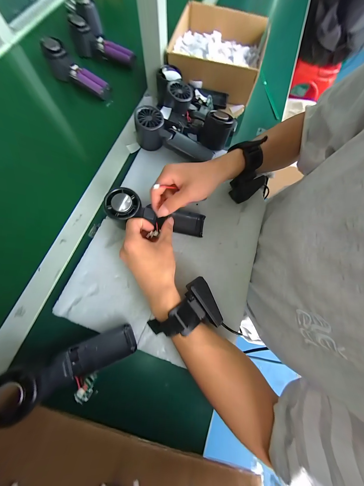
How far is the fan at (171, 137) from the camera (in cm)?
33.6
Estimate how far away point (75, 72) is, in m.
0.373
